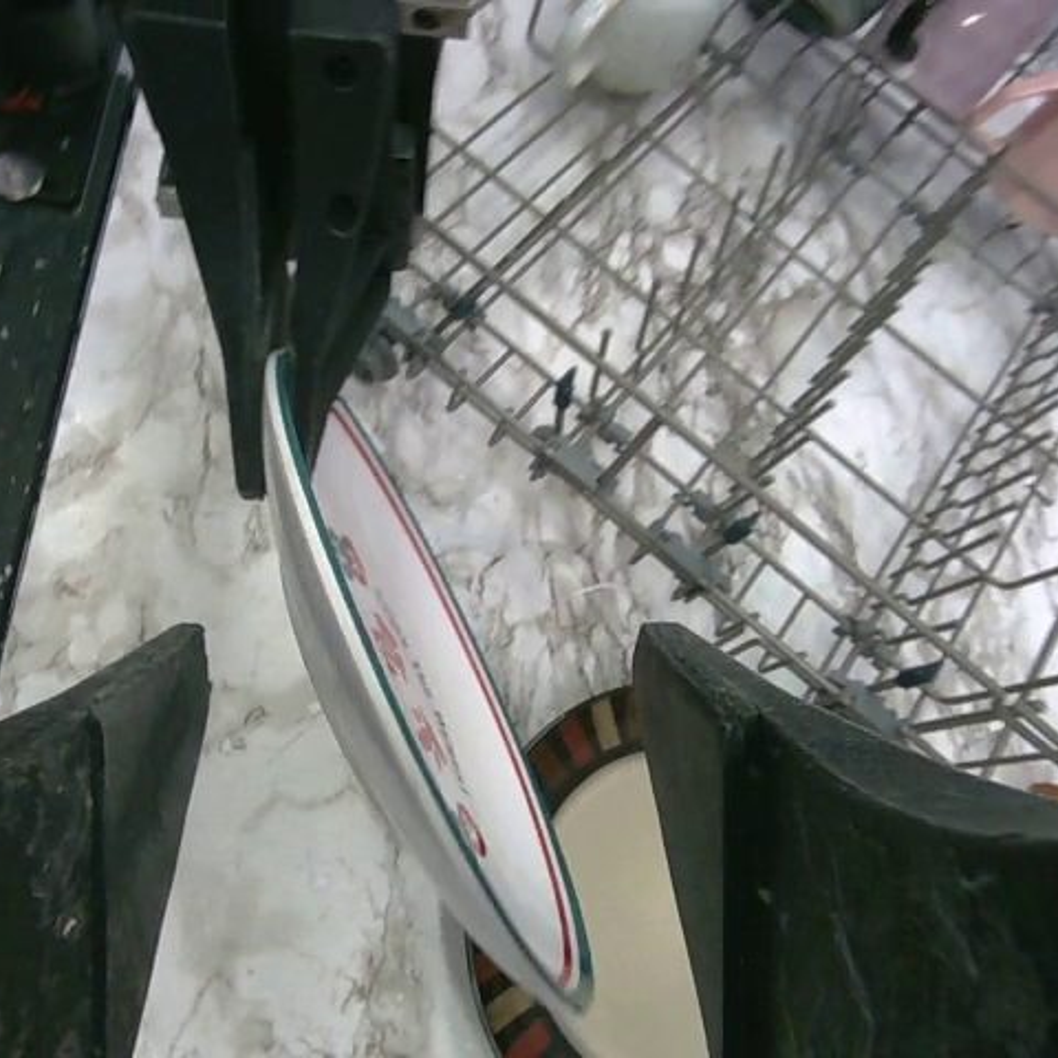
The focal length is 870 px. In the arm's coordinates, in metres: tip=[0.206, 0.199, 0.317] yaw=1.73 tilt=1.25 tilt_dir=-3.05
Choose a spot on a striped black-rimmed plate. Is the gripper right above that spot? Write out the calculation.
Striped black-rimmed plate: at (598, 732)
Spot straight below the gripper: (309, 784)
Offset right in the image ~ 0.139 m
Offset up in the image ~ 0.023 m
Image right, in the arm's axes = (cos(yaw), sin(yaw)) = (cos(1.73), sin(1.73)) = (-0.159, 0.987)
Image up, in the arm's axes = (-sin(yaw), cos(yaw)) = (-0.987, -0.159)
Move = offset right * image right + offset up * image up = 0.139 * (-0.159, 0.987) + 0.023 * (-0.987, -0.159) = (-0.045, 0.134) m
Target = tip + move = (0.206, 0.199) + (-0.045, 0.134) = (0.161, 0.333) m
Length of the move = sqrt((-0.045)**2 + 0.134**2) = 0.141 m
Lined up (within 0.02 m)? 0.141 >= 0.02, so no
